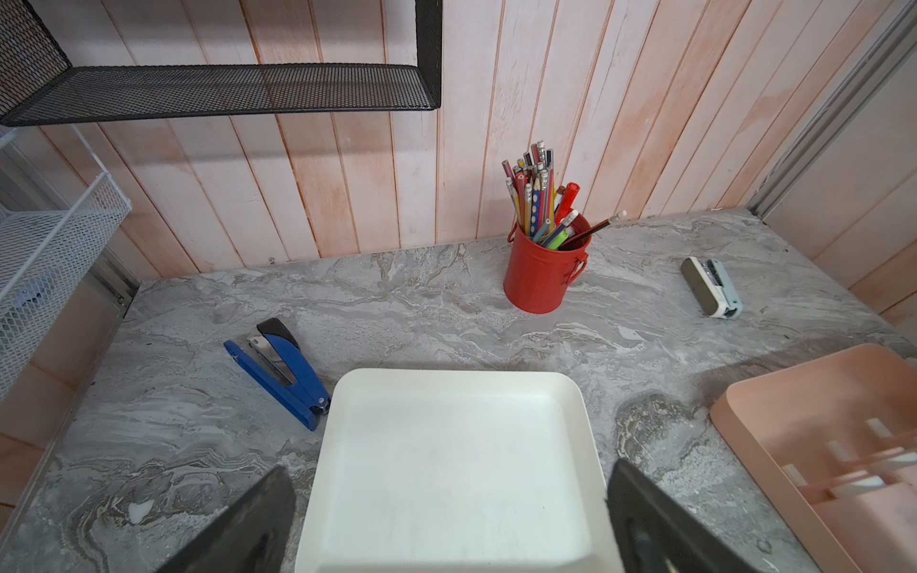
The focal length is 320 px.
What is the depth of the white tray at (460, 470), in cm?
30.4
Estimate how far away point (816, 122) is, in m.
0.562
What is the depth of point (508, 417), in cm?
36.2
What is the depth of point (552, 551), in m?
0.291
